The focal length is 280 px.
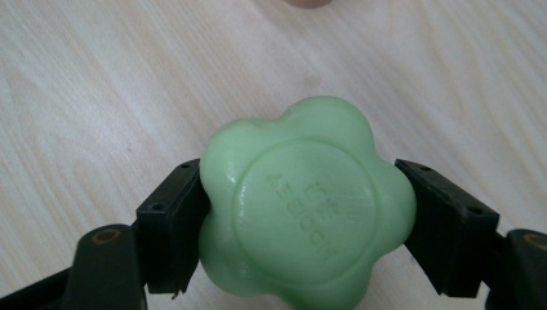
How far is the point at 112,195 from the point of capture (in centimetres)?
13.4

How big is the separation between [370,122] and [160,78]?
107 millimetres

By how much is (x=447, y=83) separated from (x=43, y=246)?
215mm

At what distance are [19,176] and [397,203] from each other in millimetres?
164

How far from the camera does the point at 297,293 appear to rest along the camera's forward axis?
71 millimetres

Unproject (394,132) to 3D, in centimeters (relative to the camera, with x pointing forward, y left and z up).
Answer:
(14.2, -6.2, 1.1)

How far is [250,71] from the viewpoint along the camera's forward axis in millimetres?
140

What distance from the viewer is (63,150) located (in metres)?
0.13

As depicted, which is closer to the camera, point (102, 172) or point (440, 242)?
point (440, 242)

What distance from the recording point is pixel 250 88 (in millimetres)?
140

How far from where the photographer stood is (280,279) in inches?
2.80

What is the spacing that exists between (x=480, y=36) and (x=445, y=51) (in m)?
0.02

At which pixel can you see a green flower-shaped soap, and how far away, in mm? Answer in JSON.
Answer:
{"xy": [303, 207], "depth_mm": 70}

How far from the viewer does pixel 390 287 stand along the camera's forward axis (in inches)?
5.43

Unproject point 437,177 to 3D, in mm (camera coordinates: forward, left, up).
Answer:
(82, -48, -7)

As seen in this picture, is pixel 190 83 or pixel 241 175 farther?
pixel 190 83

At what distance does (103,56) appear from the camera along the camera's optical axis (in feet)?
0.45

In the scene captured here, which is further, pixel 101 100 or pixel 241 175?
pixel 101 100
